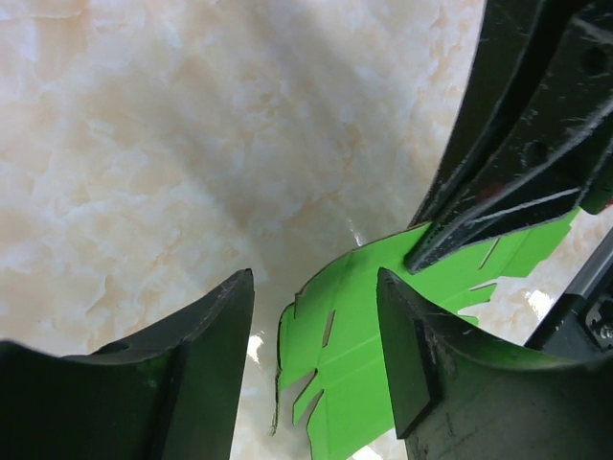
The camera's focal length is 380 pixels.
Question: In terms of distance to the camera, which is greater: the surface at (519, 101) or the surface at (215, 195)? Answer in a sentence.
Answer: Seen from the camera, of the surface at (519, 101) and the surface at (215, 195) the further one is the surface at (215, 195).

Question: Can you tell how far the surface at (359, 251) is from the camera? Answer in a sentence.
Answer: The camera's distance to the surface at (359, 251) comes out to 15.0 cm.

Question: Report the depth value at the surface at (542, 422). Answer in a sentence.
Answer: As far as I can tell, the surface at (542, 422) is 4.6 cm from the camera.

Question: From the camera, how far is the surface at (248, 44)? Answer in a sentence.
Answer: The photo places the surface at (248, 44) at a depth of 27.1 cm.

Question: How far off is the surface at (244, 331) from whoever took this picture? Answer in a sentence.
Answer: As far as I can tell, the surface at (244, 331) is 13.3 cm from the camera.

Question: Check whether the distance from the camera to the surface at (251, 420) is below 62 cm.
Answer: yes

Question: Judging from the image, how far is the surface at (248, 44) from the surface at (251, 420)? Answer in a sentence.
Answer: The real-world distance between the surface at (248, 44) and the surface at (251, 420) is approximately 27.8 cm.

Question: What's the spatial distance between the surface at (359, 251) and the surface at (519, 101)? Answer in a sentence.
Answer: The straight-line distance between the surface at (359, 251) and the surface at (519, 101) is 7.7 cm.

